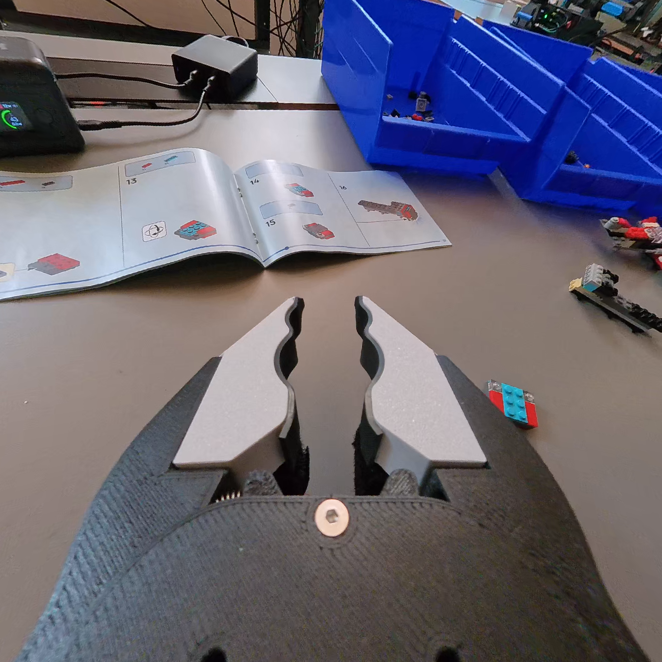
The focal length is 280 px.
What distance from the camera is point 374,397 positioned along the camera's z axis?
7.9 cm

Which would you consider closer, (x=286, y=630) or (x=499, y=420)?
(x=286, y=630)

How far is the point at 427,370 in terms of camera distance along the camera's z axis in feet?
0.290

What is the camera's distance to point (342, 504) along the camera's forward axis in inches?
2.06

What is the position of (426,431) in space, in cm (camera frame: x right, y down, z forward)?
(2.4, 2.5, 7.0)

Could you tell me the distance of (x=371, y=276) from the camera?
0.237m

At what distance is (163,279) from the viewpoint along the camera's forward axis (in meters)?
0.194

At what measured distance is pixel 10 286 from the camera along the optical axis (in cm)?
16.8

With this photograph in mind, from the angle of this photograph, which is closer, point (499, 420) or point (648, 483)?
point (499, 420)

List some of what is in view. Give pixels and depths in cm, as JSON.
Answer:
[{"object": "red-teal subassembly", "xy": [513, 404], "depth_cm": 18.8}, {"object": "instruction booklet", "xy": [214, 211], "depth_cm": 21.0}]

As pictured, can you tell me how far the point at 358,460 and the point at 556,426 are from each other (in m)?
0.150

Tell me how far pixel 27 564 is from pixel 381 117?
0.388m

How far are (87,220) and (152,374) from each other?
136mm

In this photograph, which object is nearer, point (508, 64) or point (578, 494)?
point (578, 494)

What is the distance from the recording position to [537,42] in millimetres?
442

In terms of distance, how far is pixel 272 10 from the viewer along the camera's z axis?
1.658m

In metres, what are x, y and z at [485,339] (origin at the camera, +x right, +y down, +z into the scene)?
(0.127, 0.007, 0.227)

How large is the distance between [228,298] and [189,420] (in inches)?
5.39
